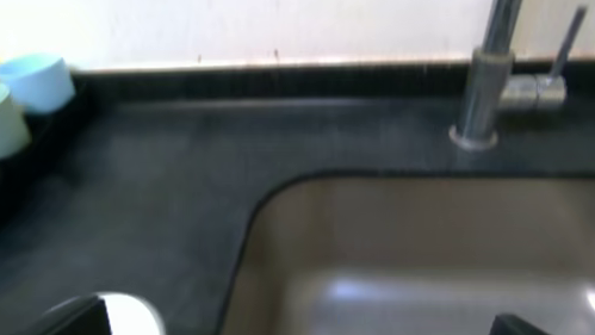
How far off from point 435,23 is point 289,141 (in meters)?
0.215

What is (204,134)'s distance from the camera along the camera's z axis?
0.475 meters

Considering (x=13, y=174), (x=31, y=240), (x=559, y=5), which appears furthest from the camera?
(x=559, y=5)

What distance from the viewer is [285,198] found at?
0.393 metres

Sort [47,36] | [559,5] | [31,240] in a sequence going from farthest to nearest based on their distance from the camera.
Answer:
[47,36] > [559,5] > [31,240]

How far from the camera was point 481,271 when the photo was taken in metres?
0.463

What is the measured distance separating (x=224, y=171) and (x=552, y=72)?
0.338 metres

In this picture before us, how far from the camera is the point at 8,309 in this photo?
0.303 m

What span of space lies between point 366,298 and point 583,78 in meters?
0.366

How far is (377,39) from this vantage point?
0.473 meters

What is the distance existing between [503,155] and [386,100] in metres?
0.156

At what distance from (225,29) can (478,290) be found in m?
0.440

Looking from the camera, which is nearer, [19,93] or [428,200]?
[428,200]

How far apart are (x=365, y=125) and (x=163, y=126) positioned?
250mm

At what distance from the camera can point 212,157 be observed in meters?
0.437

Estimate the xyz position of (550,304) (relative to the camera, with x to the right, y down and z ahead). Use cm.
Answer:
(29.4, 15.9, 44.2)

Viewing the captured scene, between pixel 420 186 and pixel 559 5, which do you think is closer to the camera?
pixel 420 186

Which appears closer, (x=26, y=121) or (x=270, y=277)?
(x=270, y=277)

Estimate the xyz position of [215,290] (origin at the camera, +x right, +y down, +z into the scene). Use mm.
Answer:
(-64, 96, 299)

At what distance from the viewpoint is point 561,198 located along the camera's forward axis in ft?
1.282

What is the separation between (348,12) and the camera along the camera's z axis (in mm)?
457

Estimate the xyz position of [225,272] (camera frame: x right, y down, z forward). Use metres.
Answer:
(-0.058, 0.085, 0.311)

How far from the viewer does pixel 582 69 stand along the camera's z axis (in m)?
0.457
